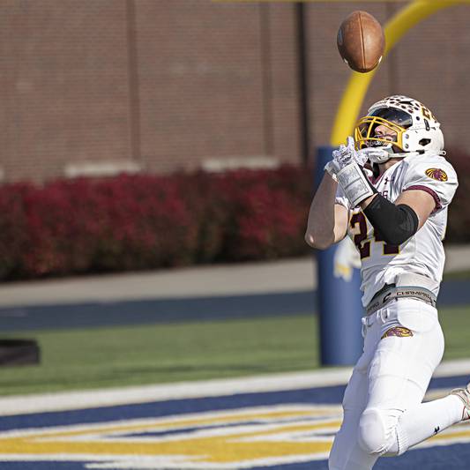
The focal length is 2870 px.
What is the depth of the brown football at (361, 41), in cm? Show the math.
Edge pixels: (361, 10), (361, 73)
Actual size: about 30.4 cm
Apparent size = 73 - 10 = 63 px
Depth = focal length * actual size / apparent size = 2870 * 30.4 / 63 = 1384.9 cm
